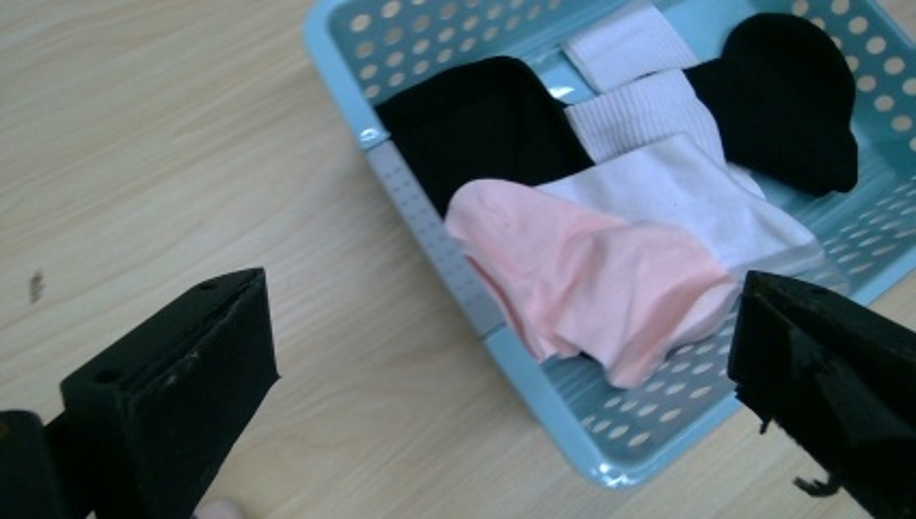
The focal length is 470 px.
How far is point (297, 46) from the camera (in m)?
0.27
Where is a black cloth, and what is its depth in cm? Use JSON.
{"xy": [476, 124], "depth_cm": 26.0}
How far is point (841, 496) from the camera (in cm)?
24.0
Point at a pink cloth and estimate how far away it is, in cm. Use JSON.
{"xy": [612, 288], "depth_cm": 21.7}
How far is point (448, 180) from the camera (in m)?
0.25
